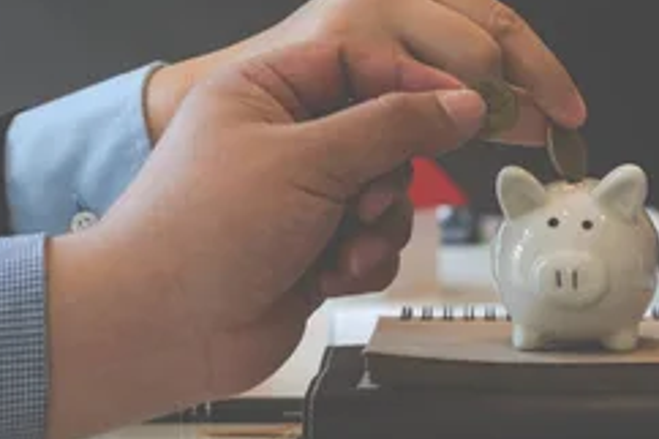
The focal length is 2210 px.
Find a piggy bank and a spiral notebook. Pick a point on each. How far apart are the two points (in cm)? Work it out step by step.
Piggy bank: at (575, 260), depth ≈ 72.2 cm
Spiral notebook: at (578, 372), depth ≈ 70.4 cm
Difference across the image ≈ 3.5 cm
Depth difference = 72.2 − 70.4 = 1.8 cm
Distance = √(difference across the image² + depth difference²) = √(3.5² + 1.8²) = 3.9 cm
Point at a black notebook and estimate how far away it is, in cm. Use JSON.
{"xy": [633, 437], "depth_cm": 68.7}
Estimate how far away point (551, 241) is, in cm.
72.8
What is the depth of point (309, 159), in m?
0.685
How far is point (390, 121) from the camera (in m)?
0.693
